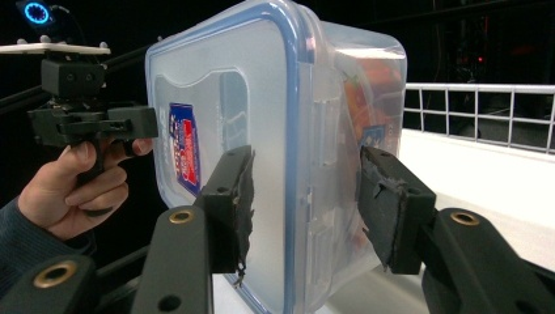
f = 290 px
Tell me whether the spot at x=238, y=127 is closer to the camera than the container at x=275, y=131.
no

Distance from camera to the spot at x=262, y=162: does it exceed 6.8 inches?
no

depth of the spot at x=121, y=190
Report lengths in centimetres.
From where the picture was taken, the spot at x=121, y=190 is about 28.5 centimetres away.

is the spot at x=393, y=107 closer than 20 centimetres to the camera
yes

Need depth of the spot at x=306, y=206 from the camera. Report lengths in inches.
The range from the camera to the spot at x=306, y=206 is 3.5 inches.

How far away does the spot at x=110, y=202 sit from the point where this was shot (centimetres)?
Seen from the camera, the spot at x=110, y=202 lies at a depth of 27.7 centimetres.

